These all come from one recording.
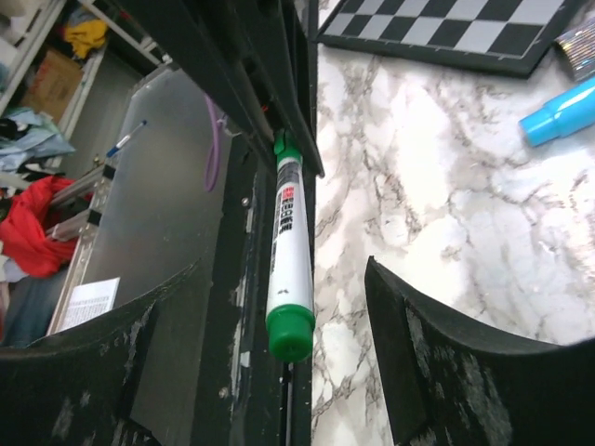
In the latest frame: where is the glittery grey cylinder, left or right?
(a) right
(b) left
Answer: (a)
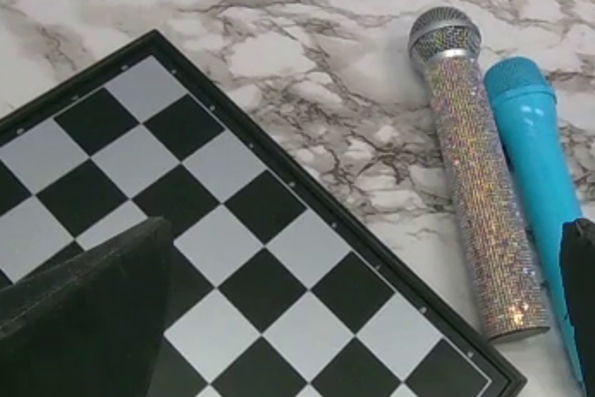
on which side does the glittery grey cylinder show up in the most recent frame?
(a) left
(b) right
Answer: (b)
